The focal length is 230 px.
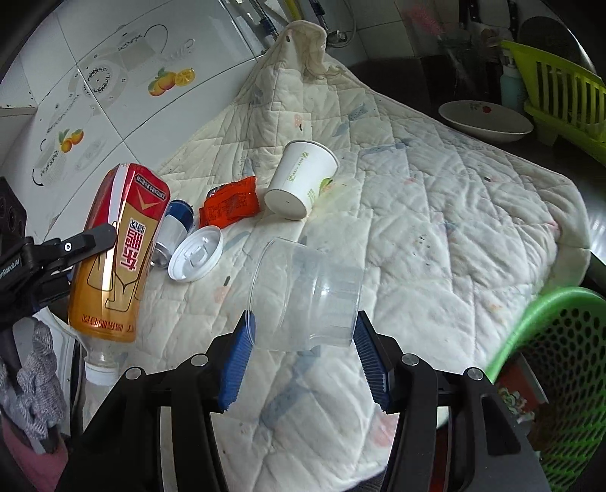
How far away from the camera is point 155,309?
279 millimetres

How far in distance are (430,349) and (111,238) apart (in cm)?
23.1

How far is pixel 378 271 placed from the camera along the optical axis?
7.35 inches

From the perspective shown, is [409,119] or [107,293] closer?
[107,293]

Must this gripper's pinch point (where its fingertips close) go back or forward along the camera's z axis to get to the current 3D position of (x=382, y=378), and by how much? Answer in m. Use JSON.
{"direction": "back", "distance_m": 0.063}

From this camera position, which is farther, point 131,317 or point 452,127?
point 452,127

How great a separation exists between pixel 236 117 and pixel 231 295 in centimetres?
35.0

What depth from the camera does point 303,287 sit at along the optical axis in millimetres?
111

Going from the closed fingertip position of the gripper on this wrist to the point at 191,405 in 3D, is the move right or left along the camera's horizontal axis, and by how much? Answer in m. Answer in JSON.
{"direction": "left", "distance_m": 0.032}

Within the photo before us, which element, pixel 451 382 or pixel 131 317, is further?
pixel 131 317

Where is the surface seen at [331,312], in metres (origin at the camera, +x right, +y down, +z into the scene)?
(0.014, 0.026, 0.106)

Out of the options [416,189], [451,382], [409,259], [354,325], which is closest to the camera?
[451,382]

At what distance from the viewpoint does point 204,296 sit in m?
0.253

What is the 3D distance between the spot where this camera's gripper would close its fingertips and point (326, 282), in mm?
31

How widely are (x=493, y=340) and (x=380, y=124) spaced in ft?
1.164

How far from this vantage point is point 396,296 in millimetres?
166

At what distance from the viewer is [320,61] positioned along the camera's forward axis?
297mm

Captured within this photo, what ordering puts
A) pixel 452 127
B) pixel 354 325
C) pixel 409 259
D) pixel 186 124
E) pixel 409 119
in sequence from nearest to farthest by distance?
pixel 354 325, pixel 409 259, pixel 452 127, pixel 409 119, pixel 186 124

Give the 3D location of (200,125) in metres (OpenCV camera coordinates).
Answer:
(-0.212, -0.275, 0.394)

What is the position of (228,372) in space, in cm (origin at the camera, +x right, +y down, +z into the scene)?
(-2.5, 3.9, 6.9)

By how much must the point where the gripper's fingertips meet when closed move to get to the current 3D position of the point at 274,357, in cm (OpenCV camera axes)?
(-2.3, 4.4, 4.5)

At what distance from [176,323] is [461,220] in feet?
1.077

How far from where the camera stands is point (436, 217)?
0.194 m

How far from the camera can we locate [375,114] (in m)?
0.339

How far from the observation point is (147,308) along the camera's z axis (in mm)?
289

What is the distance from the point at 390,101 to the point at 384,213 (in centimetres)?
26.9

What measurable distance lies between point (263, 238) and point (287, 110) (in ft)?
0.788
